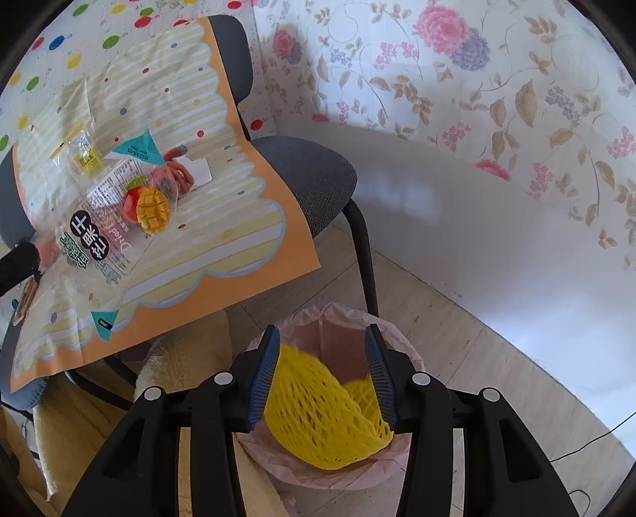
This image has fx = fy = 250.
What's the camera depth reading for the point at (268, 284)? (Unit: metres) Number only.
0.216
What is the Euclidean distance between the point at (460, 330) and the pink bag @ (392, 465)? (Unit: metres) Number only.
0.496
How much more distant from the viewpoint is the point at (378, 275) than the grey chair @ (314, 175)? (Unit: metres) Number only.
0.493
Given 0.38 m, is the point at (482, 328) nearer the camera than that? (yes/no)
no
